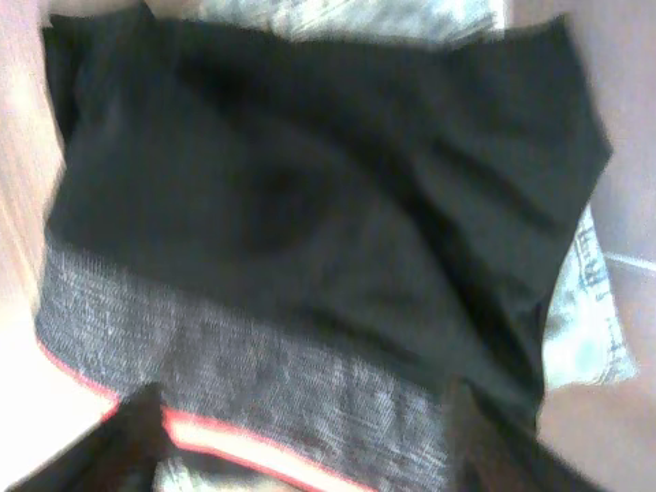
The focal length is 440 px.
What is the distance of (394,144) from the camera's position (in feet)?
0.579

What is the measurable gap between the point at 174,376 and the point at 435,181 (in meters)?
0.121

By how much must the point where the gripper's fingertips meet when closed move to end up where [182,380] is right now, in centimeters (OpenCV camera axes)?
(-4.2, 1.3, 5.6)

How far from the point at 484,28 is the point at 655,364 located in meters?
0.176

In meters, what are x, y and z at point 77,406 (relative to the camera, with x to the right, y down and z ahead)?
(-0.157, 0.101, 0.263)

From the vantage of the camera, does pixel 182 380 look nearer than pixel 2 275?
Yes

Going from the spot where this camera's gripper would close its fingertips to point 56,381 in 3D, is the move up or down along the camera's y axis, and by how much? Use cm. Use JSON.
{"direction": "down", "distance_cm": 4.9}

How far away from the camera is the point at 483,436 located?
7.0 cm

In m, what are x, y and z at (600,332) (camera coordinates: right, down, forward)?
(0.137, 0.044, 0.235)

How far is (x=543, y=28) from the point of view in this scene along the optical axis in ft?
0.656

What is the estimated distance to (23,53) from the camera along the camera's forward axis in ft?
0.683

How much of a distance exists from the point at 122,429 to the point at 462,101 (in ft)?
0.550

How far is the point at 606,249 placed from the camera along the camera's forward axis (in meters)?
0.233

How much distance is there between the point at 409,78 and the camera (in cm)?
18.5

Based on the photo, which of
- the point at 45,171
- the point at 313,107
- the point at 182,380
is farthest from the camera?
the point at 45,171

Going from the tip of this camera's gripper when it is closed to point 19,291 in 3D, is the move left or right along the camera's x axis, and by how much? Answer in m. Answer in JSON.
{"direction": "left", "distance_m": 0.169}

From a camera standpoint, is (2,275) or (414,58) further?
(2,275)

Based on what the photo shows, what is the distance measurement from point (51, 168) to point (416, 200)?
0.625 feet

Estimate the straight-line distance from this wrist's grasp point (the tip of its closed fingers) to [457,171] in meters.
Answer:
0.120

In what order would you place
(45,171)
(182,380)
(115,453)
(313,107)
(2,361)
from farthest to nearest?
(2,361) → (45,171) → (313,107) → (182,380) → (115,453)

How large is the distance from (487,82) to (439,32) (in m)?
0.038

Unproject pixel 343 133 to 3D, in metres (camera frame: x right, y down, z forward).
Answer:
(0.006, -0.044, 0.175)

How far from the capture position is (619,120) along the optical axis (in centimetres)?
20.6

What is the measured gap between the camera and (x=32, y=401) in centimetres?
25.8

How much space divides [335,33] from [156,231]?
12.0cm

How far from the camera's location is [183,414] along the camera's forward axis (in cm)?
15.5

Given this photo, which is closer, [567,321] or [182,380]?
[182,380]
